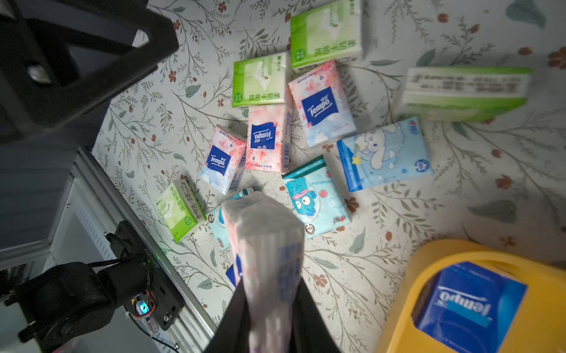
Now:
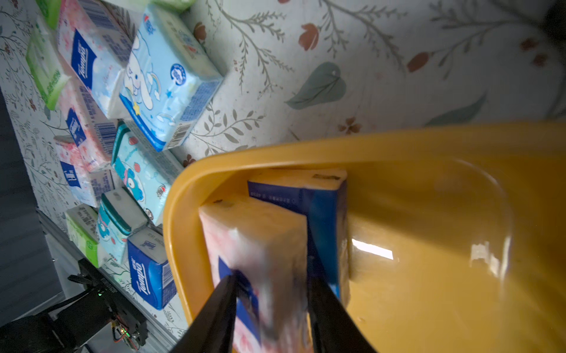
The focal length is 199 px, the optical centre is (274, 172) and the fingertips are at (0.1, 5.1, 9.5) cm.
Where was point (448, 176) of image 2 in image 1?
out of view
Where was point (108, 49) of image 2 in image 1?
[349, 112]
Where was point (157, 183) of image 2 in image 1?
[338, 212]
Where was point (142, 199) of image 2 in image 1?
[311, 216]
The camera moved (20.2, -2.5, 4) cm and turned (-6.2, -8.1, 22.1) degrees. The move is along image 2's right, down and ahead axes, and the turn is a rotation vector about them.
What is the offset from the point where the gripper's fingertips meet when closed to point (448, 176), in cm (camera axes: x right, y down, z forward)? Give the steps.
In image 1: out of view, so can't triangulate
Depth ≈ 9.2 cm
Right of the camera = (x − centre x) × depth / focal length = (448 − 274) × 9.2 / 199 = 8.0 cm
Down from the camera = (y − centre y) × depth / focal length = (176 − 172) × 9.2 / 199 = 0.2 cm
Offset = (right, down, depth) − fingertips = (8.0, 0.2, 9.2) − (0.1, 5.1, 9.5) = (7.9, -4.9, -0.3) cm
Would closing now pinch that exact spot? no
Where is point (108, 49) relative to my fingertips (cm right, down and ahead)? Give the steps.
In image 1: (349, 112)
Lens distortion: small
Without the rotation = (349, 112) rotated by (6.2, 8.1, -22.1) degrees = (351, 51)
Disparity in x = 351 − 108 = 243 px
Pixels from centre = 351 − 274 = 77 px
Depth = (focal length × move right − pixels from centre × move ahead) / disparity = (199 × 20.2 − 77 × 4) / 243 = (4019.8 − 308) / 243 = 3711.8 / 243 = 15.3 cm
Right of the camera ≈ -12.7 cm
Down from the camera ≈ -8.9 cm
Offset = (right, down, depth) − fingertips = (-12.7, -8.9, 15.3) − (0.1, 5.1, 9.5) = (-12.8, -14.0, 5.8) cm
Would closing now pinch that exact spot? no
